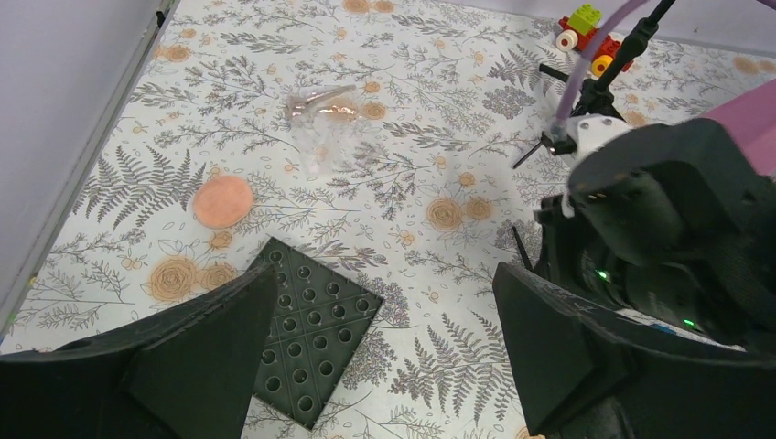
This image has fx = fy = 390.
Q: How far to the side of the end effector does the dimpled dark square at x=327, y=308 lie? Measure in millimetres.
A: From here, 56 mm to the left.
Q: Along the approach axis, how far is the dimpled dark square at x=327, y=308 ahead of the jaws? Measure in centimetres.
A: Looks like 9.3 cm.
